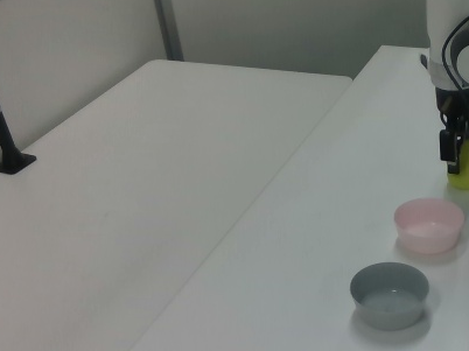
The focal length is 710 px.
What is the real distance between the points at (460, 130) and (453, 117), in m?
0.031
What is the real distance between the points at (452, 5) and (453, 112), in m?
0.195
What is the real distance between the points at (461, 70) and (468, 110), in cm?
17.7
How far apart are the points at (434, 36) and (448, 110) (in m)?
0.138
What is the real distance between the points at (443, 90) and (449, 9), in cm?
15.4
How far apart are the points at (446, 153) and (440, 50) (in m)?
0.189
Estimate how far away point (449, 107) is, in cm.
120.9
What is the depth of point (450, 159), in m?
1.240
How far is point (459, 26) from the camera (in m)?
1.096
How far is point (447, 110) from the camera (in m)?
1.215
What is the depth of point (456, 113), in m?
1.211
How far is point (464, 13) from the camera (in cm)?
108.5
